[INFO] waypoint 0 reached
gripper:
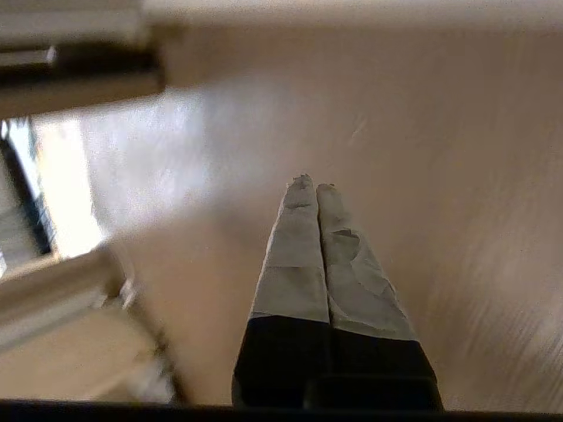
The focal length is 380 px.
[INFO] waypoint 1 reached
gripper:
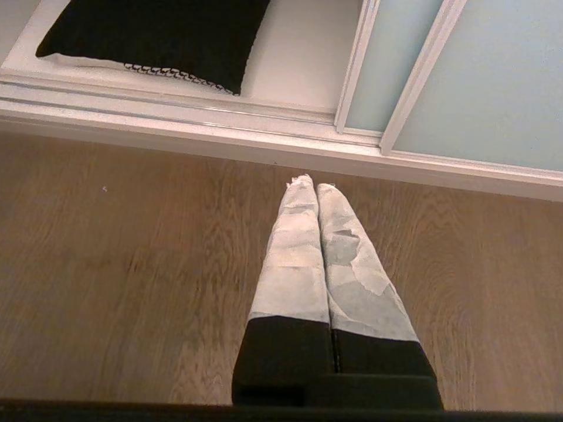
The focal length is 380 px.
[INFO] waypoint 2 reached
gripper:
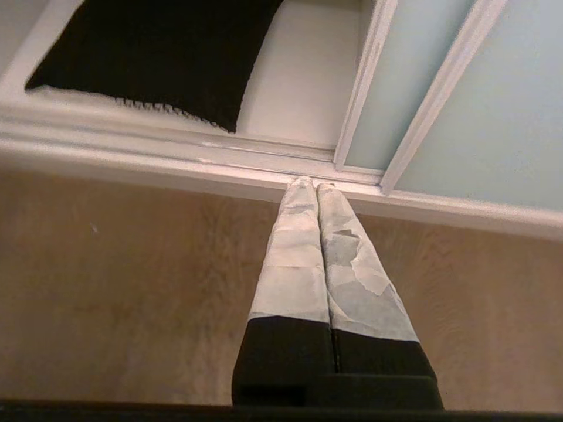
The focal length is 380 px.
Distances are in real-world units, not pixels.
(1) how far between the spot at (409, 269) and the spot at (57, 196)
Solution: 72.7 centimetres
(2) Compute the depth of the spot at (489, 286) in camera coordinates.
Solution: 73.9 centimetres
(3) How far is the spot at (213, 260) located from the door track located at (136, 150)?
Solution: 26.8 centimetres
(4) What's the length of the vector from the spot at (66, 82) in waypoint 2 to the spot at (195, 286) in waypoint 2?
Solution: 46.1 centimetres
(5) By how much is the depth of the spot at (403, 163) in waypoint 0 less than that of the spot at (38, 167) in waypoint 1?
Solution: 45.8 centimetres
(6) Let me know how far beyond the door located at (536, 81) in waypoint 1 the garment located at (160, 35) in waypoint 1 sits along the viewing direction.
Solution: 18.9 centimetres
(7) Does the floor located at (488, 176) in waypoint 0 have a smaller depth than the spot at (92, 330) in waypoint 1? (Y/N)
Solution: Y
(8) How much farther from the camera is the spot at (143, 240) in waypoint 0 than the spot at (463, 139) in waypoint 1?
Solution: 32.3 centimetres
